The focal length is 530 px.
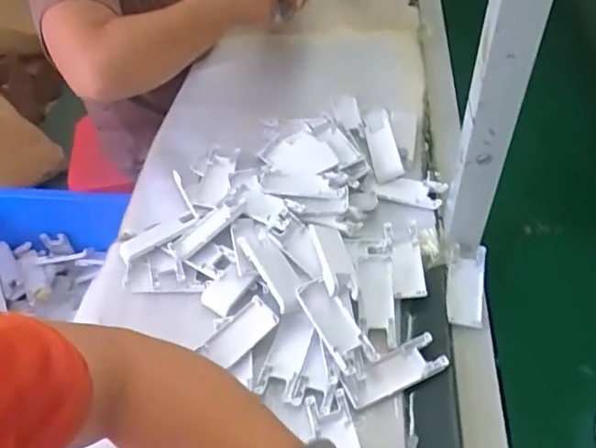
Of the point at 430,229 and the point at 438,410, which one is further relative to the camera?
the point at 430,229

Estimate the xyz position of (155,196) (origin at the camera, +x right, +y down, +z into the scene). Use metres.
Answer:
(-0.190, -0.037, 0.706)

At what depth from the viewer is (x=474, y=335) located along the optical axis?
557mm

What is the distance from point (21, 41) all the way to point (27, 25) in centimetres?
9.6

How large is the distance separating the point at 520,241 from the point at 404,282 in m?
0.17

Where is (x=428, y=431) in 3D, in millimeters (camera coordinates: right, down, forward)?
(124, 196, 503)

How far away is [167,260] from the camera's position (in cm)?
62.6

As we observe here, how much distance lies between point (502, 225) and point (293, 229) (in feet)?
0.85

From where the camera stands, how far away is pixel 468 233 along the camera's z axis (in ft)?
2.02

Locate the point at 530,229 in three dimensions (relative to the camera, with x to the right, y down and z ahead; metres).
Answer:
(0.286, 0.007, 0.652)

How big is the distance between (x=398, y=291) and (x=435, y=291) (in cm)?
4.5

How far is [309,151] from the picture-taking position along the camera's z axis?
2.300 feet

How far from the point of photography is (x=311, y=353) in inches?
21.77

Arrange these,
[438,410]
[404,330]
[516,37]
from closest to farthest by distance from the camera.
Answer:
[516,37] < [438,410] < [404,330]

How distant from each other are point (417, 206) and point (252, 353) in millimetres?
281

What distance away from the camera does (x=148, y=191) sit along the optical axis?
27.93 inches

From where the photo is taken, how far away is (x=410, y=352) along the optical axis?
0.55 m

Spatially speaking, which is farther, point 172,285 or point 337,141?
point 337,141

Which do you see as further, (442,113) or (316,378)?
(442,113)

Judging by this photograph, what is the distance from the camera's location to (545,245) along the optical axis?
0.65m

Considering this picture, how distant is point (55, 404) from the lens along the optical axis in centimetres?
24.7

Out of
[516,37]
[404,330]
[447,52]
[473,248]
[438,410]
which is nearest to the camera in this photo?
[516,37]

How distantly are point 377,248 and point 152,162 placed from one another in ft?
1.13
